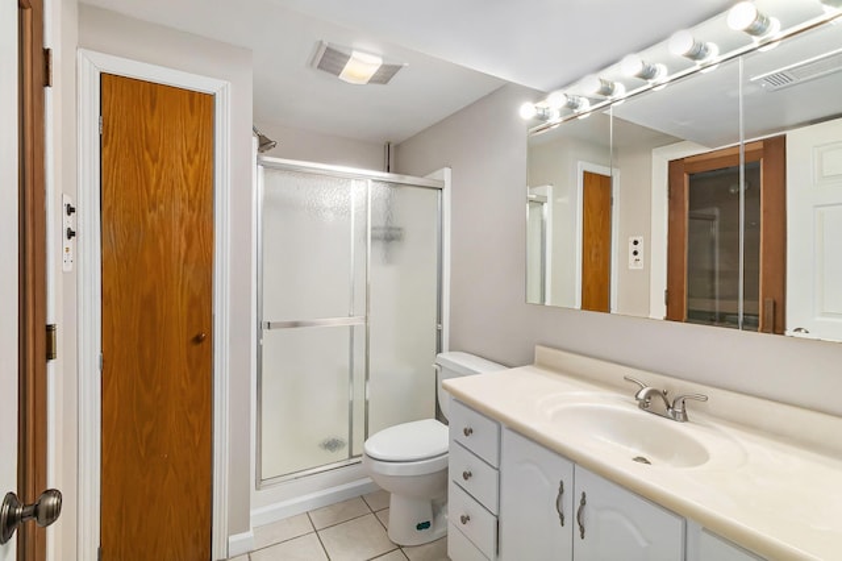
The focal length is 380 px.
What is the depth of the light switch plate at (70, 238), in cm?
131.6
